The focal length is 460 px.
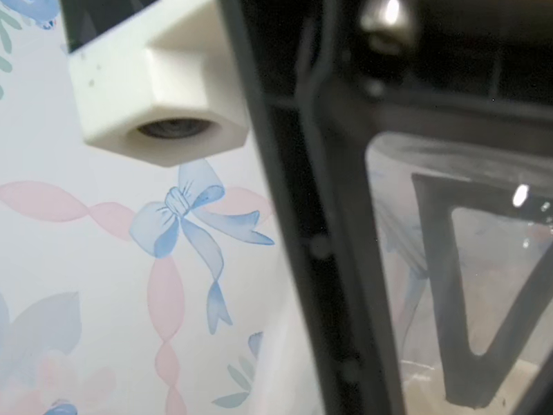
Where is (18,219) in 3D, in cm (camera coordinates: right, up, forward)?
(-21.6, -1.5, 49.6)

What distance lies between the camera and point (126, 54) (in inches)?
4.50

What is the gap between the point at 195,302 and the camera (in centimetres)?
57.1

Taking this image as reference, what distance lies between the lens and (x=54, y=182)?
0.524m

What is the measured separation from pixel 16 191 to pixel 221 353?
0.799 ft

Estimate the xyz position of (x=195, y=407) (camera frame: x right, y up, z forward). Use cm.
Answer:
(-8.2, -20.5, 53.3)

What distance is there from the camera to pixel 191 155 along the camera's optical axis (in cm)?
14.0

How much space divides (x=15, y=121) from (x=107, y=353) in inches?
8.50

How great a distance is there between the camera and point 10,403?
445mm

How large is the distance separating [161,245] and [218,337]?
0.379ft

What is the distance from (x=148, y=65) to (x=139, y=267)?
1.497ft

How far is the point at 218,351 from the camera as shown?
0.568 metres

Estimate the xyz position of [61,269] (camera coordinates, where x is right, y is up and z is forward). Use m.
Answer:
(-0.187, -0.058, 0.501)

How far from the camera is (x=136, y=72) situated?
4.46 inches

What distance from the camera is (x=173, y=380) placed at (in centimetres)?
52.9

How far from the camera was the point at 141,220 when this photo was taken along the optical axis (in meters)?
0.563

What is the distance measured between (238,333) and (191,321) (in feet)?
0.196

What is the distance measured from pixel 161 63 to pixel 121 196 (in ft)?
1.525
